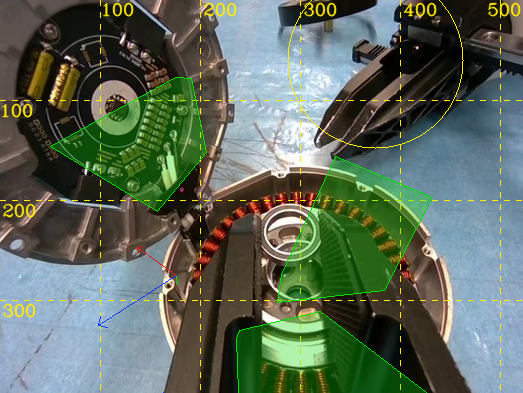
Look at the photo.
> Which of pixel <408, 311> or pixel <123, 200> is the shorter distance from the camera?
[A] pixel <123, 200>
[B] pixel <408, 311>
B
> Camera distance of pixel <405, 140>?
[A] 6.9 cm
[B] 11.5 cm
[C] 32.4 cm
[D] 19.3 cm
D
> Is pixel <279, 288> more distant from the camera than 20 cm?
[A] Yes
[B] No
B
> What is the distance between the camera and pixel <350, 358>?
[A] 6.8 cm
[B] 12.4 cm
A
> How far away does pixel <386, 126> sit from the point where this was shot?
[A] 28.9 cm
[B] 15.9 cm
B
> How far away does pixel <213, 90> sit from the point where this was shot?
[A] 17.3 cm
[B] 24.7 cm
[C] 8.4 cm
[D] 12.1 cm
D
